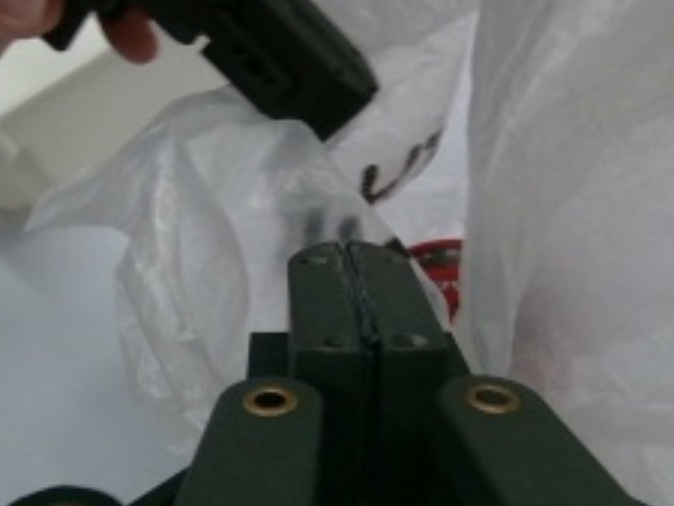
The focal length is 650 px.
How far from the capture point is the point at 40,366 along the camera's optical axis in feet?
1.03

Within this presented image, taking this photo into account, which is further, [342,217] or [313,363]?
[342,217]

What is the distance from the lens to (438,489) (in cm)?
7.6

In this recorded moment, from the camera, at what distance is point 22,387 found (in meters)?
0.31

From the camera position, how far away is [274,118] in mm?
168

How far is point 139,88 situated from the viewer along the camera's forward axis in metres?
0.39

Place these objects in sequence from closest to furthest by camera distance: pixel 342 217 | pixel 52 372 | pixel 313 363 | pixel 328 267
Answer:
pixel 313 363, pixel 328 267, pixel 342 217, pixel 52 372

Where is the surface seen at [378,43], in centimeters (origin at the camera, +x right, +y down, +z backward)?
(1.1, -5.7, -18.0)

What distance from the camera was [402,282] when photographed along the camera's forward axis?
0.321 ft

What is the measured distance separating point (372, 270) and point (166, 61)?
0.33m

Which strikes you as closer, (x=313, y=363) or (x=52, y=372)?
(x=313, y=363)

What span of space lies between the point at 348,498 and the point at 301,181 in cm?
9.2

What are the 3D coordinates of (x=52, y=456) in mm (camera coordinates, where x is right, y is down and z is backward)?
(-126, 90, -277)

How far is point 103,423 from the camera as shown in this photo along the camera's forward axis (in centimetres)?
28.4

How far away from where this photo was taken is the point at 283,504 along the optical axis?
57mm

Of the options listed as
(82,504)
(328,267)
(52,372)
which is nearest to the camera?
(82,504)

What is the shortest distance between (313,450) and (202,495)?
0.01m

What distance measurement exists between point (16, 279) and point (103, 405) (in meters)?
0.12

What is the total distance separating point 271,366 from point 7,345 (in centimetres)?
28.7

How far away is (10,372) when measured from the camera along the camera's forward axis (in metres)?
0.32

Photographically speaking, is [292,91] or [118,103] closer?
[292,91]

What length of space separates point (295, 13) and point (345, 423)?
11.0cm

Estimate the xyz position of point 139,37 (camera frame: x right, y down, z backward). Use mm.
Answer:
(-58, -63, -190)
